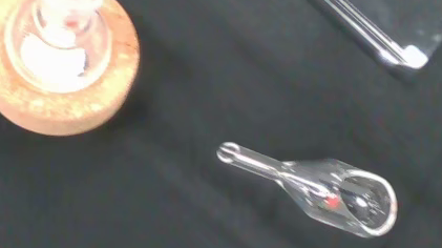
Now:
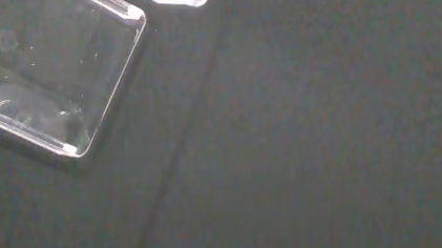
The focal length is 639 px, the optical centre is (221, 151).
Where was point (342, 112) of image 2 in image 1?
out of view
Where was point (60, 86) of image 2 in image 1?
[408, 13]
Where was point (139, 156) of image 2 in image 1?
out of view
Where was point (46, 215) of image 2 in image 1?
[378, 107]
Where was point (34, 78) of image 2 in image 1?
[391, 0]
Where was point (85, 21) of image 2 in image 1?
out of view
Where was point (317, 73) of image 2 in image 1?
out of view
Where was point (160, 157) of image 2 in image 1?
out of view
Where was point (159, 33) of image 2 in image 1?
out of view
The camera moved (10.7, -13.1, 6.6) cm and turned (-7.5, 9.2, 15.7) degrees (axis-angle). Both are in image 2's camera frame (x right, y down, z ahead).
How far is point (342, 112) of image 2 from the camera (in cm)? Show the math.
Match in image 1: out of view, so can't triangulate
Depth by eye: about 42.1 cm
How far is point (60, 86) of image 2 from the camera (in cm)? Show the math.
Match in image 1: (408, 13)
Lens distortion: small
Corrected for the turn = (408, 13) rotated by (7.5, -9.2, -15.7) degrees = (251, -104)
Shift in x = 251 - 60 = 191 px
Pixels from centre = 251 - 221 = 30 px
Depth = (focal length * move right - pixels from centre * move ahead) / shift = (639 * 10.7 - 30 * 6.6) / 191 = (6837.3 - 198) / 191 = 6639.3 / 191 = 34.8 cm
